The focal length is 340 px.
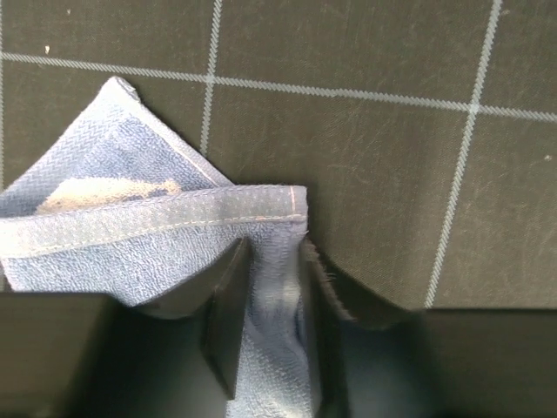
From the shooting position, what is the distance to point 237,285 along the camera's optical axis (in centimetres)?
9.6

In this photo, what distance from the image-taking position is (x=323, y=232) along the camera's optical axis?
14.9 cm

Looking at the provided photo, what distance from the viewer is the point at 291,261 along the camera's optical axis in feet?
0.477

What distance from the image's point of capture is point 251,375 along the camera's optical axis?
0.142 meters

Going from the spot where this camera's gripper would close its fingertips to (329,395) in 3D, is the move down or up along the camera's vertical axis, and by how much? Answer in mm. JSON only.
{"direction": "down", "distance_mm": 21}

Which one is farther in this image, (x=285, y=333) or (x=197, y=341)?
(x=285, y=333)

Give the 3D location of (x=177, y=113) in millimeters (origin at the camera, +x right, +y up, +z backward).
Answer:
(-45, 42, -150)

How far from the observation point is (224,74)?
145 mm

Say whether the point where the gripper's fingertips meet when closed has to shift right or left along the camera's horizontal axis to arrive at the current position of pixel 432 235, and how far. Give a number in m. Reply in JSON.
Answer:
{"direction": "right", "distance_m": 0.067}

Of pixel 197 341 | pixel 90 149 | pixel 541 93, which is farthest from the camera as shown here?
pixel 90 149

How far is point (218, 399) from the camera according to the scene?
0.272ft

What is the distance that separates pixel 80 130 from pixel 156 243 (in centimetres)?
6.4

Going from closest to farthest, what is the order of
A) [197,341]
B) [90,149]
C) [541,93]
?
[197,341]
[541,93]
[90,149]

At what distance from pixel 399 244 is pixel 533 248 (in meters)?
0.054

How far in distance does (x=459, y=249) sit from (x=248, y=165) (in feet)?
0.316

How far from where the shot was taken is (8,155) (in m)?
0.166

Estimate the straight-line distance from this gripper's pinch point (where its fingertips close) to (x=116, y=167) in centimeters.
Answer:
8.1

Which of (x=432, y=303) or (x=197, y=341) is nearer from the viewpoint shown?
(x=197, y=341)

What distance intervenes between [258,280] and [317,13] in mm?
113

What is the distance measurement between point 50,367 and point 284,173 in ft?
0.404

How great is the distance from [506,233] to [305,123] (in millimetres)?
94

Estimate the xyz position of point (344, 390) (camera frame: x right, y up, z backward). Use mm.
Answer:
(12, -33, -61)

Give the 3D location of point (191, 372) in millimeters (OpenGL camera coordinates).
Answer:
(-16, -29, -60)

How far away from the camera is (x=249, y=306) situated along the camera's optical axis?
0.146 meters

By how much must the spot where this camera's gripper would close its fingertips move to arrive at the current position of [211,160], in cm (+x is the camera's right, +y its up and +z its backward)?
(-2.7, 3.9, -0.2)

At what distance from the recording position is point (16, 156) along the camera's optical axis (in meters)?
0.165
